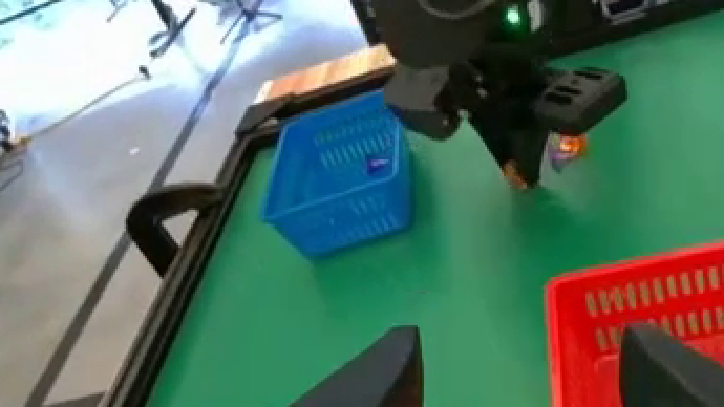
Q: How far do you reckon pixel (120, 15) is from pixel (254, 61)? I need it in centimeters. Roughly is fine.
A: about 163 centimeters
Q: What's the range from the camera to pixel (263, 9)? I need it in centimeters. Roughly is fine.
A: about 427 centimeters
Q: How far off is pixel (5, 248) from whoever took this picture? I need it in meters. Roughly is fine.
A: about 3.06 meters
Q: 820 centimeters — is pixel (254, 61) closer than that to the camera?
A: yes
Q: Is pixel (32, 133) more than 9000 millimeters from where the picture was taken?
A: no
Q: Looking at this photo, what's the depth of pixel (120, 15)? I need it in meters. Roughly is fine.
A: about 4.80 meters
